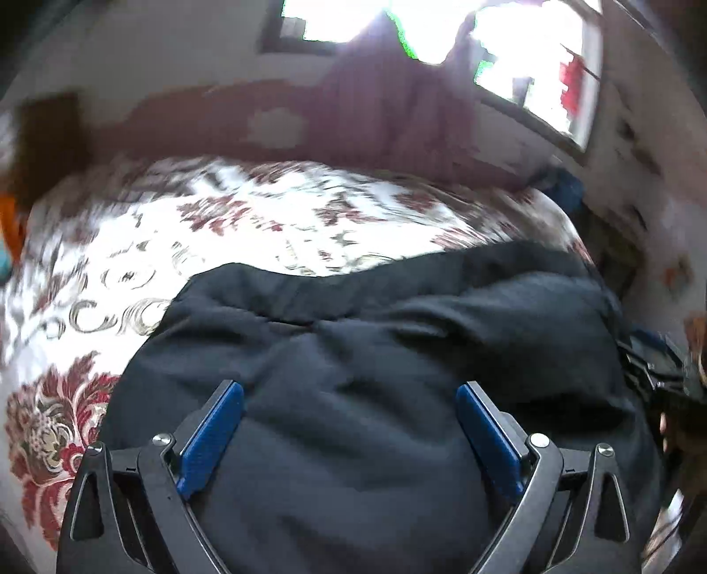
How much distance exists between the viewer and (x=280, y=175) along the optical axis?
65.8 centimetres

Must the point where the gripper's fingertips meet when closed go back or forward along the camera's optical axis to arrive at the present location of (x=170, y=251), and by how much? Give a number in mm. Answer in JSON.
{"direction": "forward", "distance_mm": 147}

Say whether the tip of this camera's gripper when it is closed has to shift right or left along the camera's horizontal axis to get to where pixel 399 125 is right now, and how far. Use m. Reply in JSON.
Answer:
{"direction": "right", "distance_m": 0.184}

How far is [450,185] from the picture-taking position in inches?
38.80

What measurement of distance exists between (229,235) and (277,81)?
2.709ft

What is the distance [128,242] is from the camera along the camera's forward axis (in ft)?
0.89

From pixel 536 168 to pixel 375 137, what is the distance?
87.7cm

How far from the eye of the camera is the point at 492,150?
965 mm

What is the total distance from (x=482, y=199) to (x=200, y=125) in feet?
3.91

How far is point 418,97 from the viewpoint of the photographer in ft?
2.55

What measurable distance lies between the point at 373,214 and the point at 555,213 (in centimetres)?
82.2

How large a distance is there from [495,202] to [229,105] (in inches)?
44.85

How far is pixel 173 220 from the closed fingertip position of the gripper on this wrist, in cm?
37.2

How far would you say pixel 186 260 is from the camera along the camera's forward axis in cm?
27.5

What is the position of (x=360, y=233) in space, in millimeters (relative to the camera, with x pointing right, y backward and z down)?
(20, -490, -135)

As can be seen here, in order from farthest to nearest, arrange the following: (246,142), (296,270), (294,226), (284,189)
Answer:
(246,142) > (284,189) > (294,226) > (296,270)

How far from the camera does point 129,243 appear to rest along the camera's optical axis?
269 mm

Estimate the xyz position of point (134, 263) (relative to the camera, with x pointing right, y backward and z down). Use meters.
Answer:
(-0.254, -0.244, -0.051)

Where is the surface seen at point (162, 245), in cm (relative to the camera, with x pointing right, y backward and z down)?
(-24.0, -28.3, -7.9)

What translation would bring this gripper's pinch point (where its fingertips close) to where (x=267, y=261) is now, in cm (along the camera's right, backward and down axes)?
(-10.7, -21.0, -9.4)

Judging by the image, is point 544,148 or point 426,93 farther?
point 544,148

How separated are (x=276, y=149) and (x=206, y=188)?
43.2 cm

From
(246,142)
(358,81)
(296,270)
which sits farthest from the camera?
(246,142)

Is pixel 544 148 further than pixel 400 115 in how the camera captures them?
Yes

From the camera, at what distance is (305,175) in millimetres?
678

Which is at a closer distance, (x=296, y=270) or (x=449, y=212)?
(x=296, y=270)

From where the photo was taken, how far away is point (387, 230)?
0.48m
